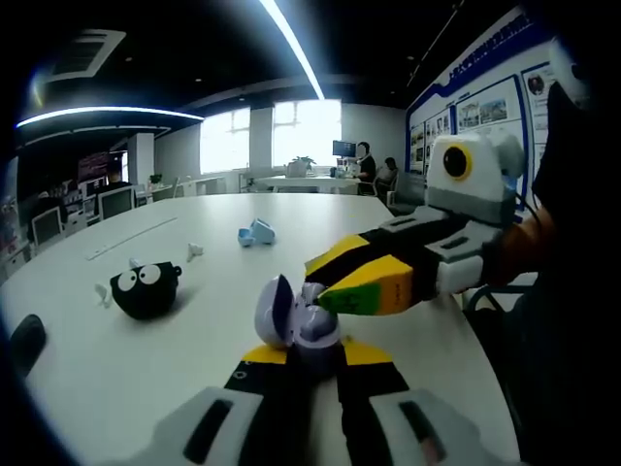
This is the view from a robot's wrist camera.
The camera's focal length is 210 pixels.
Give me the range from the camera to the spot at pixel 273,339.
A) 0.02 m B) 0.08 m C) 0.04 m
B) 0.08 m
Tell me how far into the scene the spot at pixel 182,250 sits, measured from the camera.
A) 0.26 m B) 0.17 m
A) 0.26 m
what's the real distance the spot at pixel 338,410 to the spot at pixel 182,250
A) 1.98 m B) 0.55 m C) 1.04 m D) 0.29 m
D) 0.29 m
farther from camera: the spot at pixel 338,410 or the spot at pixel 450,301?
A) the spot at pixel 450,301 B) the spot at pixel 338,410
A) the spot at pixel 450,301
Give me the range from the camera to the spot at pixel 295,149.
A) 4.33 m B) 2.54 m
A) 4.33 m
